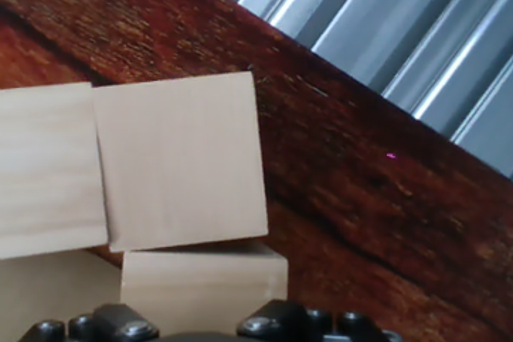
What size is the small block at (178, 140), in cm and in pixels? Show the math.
Physical span ≈ 5.9 cm
Edges: (172, 79), (190, 243)
Span in pixels = √((190 − 172)² + (243 − 79)²) = 165 px
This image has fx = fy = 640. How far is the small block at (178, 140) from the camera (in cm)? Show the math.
Depth = focal length × physical span / span in pixels = 640 × 5.9 / 165 = 22.9 cm
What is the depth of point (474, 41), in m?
0.298
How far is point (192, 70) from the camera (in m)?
0.288
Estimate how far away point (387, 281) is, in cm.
29.9
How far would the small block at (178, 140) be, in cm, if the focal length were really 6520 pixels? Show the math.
Depth = focal length × physical span / span in pixels = 6520 × 5.9 / 165 = 233.1 cm
